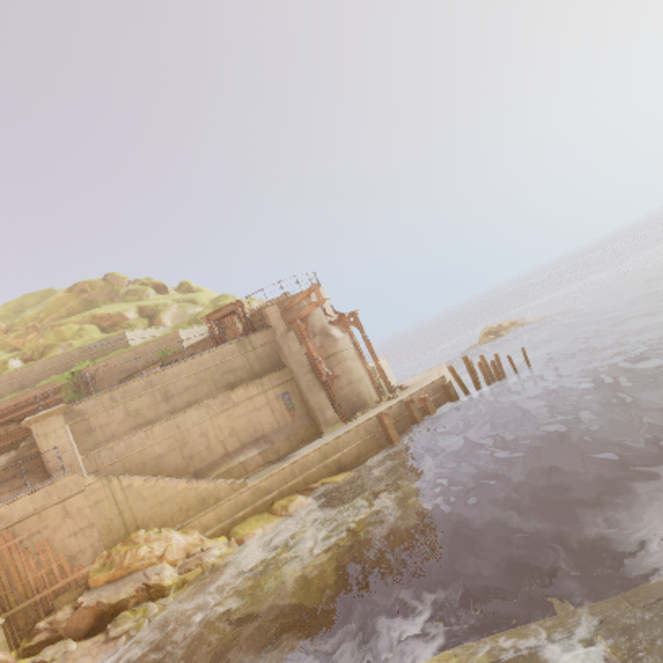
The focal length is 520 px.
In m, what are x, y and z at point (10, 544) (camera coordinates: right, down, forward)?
(-10.21, 6.72, 16.82)

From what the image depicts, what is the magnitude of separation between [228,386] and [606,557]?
1746 cm

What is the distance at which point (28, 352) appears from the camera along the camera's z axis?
33204 millimetres

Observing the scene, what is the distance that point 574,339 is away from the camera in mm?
35253

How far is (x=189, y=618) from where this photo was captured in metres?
15.5

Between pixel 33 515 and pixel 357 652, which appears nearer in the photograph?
pixel 357 652

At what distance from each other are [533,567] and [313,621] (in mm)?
5116

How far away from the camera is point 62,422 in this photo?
20.3 m

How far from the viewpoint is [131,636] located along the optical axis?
15604mm

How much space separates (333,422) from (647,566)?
1699 centimetres

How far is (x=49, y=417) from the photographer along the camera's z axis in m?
20.2

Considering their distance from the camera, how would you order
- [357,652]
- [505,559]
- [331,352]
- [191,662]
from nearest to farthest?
[357,652] < [505,559] < [191,662] < [331,352]

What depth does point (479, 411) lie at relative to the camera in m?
27.1

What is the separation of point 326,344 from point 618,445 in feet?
48.3

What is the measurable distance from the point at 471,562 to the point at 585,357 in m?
19.2

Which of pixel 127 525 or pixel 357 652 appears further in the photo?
pixel 127 525

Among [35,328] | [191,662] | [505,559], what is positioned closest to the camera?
[505,559]

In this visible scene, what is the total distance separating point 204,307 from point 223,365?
60.9ft

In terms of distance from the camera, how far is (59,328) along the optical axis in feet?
124

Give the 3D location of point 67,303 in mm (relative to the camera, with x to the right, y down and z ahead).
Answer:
(-21261, -2259, 41086)

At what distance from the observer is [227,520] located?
2006 centimetres

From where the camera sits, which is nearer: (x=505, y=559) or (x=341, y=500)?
(x=505, y=559)

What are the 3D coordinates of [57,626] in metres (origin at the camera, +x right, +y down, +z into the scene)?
(-8.33, 8.88, 16.35)
